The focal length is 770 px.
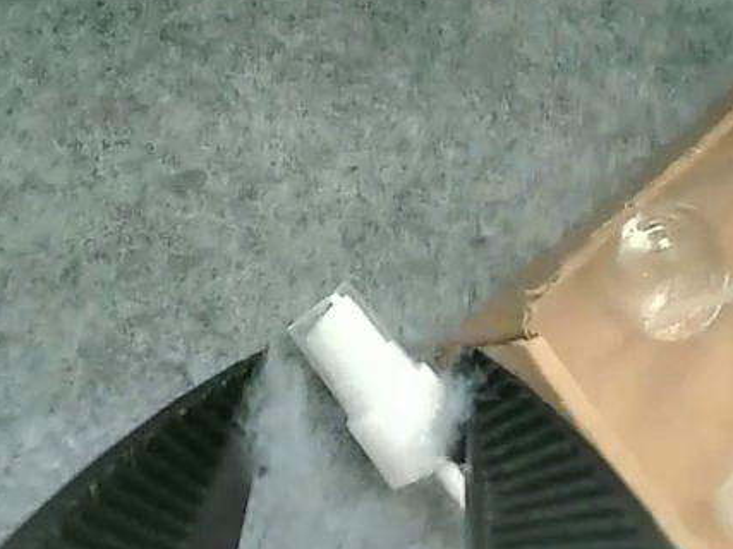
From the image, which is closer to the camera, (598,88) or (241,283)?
(241,283)

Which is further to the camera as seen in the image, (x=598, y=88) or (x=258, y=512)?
(x=598, y=88)

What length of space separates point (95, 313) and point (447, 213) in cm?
9.0

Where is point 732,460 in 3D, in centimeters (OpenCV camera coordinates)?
(9.4, 4.8, 21.2)

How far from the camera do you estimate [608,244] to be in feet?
0.687

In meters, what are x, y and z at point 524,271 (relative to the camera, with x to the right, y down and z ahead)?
(0.038, -0.001, 0.194)

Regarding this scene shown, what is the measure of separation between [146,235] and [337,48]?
70 millimetres

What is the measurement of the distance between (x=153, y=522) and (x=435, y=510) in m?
0.101

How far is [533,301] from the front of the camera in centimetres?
15.5

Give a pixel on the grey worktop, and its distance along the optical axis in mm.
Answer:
(55, 110), 167 mm

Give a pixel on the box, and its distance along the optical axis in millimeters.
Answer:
(605, 342), 205 millimeters

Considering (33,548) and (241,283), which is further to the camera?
(241,283)

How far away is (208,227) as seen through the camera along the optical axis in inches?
6.88

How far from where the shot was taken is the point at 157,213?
0.560 ft

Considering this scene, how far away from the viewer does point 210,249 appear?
17.4 centimetres

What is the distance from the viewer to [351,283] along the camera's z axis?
185 millimetres

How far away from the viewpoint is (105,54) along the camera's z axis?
0.570ft

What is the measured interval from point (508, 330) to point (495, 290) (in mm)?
41

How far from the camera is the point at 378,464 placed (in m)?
0.167
